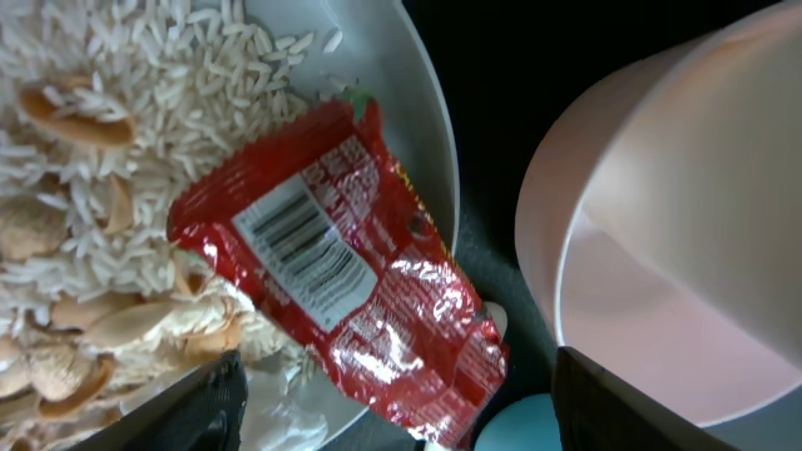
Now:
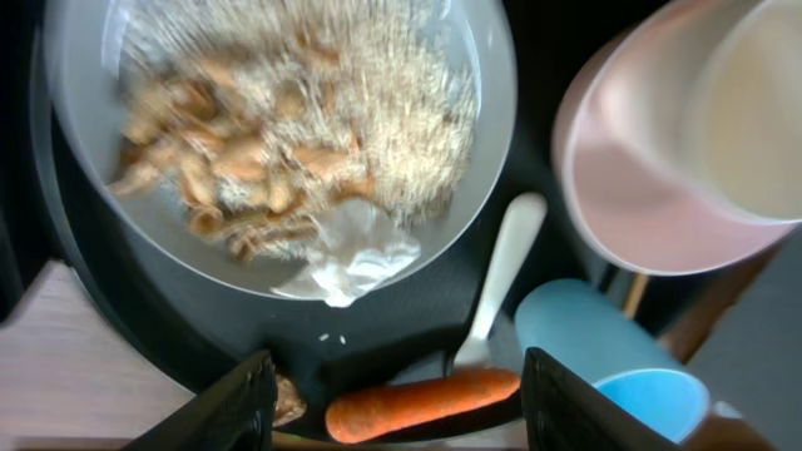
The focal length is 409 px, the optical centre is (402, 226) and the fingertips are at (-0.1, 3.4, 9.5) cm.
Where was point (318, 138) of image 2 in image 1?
[103, 283]
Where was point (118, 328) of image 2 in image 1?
out of view
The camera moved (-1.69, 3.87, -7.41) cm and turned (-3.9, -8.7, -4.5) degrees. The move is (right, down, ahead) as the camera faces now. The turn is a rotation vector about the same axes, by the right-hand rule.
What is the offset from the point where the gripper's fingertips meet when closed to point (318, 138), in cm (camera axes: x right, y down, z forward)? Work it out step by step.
In image 1: (103, 283)
Lens distortion: small
With the camera's turn undone = (103, 283) rotated by (3.9, 8.7, 4.5) degrees = (188, 232)
Disparity in x = 188 - 318 = -130 px
Pixels from centre = 188 - 402 = -214 px
Depth = (focal length · move right - pixels from centre · move ahead) / disparity = (409 · (-1.69) - (-214) · (-7.41)) / (-130) = (-691.21 - 1585.74) / (-130) = -2276.95 / (-130) = 17.5 cm
Right of the camera = (x - centre x) · depth / focal length = (318 - 402) · 17.5 / 409 = -3.6 cm
Down from the camera = (y - centre y) · depth / focal length = (138 - 226) · 17.5 / 409 = -3.8 cm
Offset = (right, down, depth) - fingertips = (-3.6, -3.8, 17.5) - (-0.1, 3.4, 9.5) = (-3.5, -7.2, 8.0) cm
Is that point where the fingertips would close? no
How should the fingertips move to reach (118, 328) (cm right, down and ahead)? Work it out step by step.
In image 1: out of view, so can't triangulate
Depth by eye ≈ 22.0 cm
Right of the camera ≈ -15.5 cm
Down from the camera ≈ 5.6 cm
Offset = (right, down, depth) - fingertips = (-15.5, 5.6, 22.0) - (-0.1, 3.4, 9.5) = (-15.4, 2.2, 12.5) cm
Is that point where the fingertips would close? no
